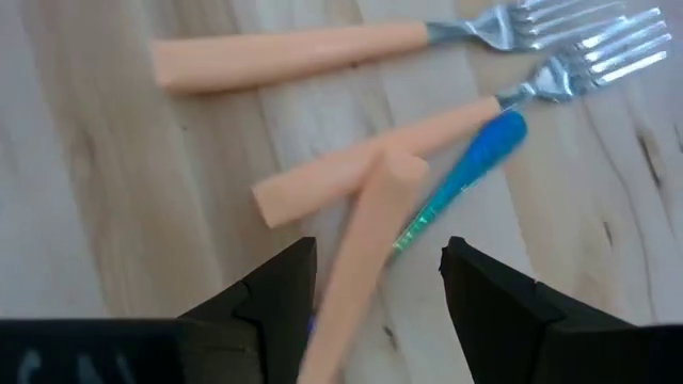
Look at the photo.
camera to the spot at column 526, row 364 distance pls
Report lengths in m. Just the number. 0.061
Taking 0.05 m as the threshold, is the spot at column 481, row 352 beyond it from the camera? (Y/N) Y
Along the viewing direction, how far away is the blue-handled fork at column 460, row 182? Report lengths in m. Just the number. 0.155
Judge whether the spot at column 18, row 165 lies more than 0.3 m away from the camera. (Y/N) N
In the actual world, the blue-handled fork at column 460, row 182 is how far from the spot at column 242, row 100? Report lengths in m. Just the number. 0.100
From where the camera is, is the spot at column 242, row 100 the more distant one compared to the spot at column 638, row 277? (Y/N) N
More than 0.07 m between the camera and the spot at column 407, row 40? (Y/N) Y
